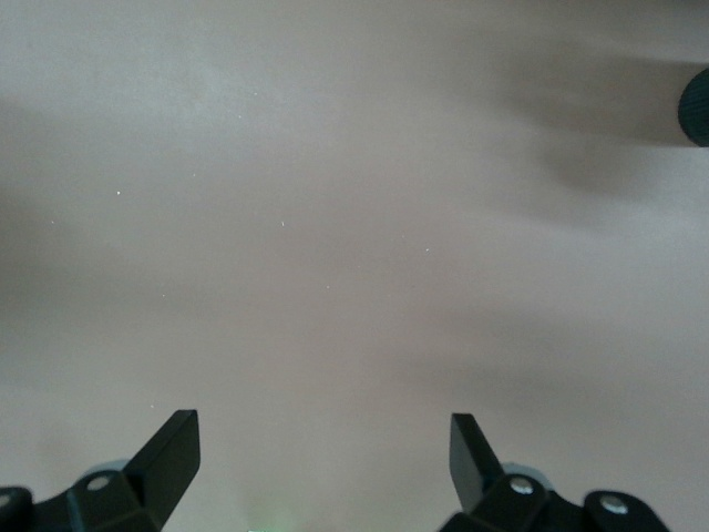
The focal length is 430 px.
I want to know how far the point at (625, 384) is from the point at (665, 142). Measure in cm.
32.3 centimetres
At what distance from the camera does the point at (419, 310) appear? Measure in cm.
58.0 centimetres
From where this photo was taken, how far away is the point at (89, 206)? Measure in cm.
56.8 centimetres
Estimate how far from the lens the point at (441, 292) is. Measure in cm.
57.4 centimetres
